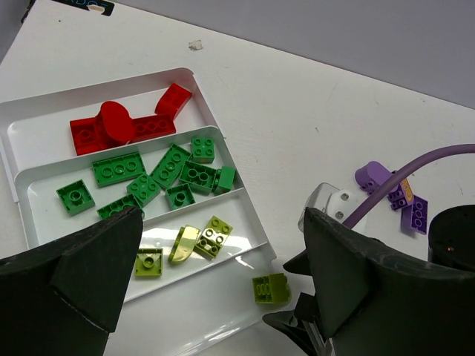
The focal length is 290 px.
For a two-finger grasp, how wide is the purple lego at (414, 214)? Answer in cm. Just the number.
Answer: 4.1
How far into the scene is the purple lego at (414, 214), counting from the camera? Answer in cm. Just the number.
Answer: 48.3
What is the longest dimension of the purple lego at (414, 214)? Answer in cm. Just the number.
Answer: 6.0
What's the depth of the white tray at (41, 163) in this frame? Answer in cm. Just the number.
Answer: 37.8
